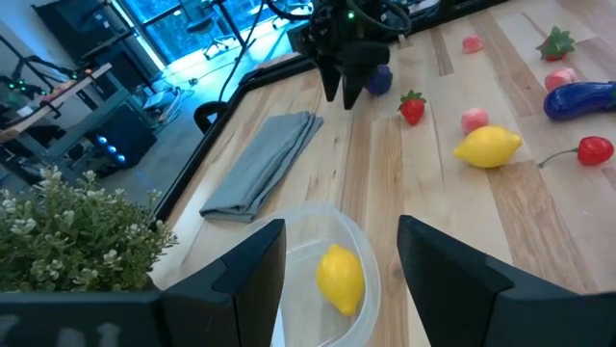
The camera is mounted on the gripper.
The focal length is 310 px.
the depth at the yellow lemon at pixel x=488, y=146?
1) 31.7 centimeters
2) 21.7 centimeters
1
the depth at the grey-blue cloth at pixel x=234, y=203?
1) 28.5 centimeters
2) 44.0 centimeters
2
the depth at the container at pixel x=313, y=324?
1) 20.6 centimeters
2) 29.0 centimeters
2
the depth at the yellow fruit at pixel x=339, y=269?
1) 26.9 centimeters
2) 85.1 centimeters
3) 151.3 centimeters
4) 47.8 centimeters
1
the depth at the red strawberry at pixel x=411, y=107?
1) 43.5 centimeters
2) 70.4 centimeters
1
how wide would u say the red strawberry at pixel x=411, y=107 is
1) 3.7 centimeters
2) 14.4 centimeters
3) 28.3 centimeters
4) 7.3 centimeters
1
